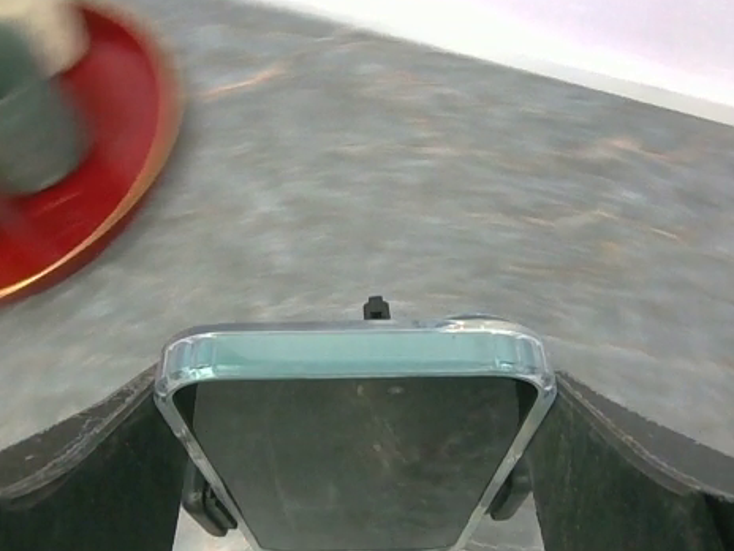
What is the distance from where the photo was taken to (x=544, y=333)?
0.385m

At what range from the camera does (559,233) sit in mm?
419

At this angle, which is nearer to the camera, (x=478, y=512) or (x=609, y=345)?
(x=478, y=512)

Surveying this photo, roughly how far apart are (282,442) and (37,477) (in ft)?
0.194

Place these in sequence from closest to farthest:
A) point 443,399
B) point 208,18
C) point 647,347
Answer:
point 443,399 < point 647,347 < point 208,18

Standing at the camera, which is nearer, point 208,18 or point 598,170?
point 598,170

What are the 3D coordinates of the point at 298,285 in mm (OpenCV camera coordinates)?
(-45, 7, 410)

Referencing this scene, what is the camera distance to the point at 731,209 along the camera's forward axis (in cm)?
42.0

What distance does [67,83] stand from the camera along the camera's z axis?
0.507m

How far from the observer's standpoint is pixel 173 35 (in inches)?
20.95

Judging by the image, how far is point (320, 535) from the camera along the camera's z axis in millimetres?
186

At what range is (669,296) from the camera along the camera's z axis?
0.392 meters

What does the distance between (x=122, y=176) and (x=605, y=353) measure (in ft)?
1.172

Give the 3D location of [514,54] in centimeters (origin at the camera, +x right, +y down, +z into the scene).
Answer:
(11.9, -17.7, 49.8)

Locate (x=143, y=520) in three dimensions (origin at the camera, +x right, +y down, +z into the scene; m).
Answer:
(-0.039, 0.042, 0.106)

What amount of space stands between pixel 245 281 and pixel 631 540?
35.3cm

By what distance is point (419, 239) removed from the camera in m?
0.422

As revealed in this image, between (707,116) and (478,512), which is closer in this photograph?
(478,512)

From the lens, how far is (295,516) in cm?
17.2

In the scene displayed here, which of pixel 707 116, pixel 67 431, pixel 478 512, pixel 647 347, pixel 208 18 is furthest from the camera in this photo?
pixel 208 18

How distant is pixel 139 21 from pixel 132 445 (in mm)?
534

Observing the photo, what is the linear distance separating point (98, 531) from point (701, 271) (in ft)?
1.328

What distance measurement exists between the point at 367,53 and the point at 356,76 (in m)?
0.028
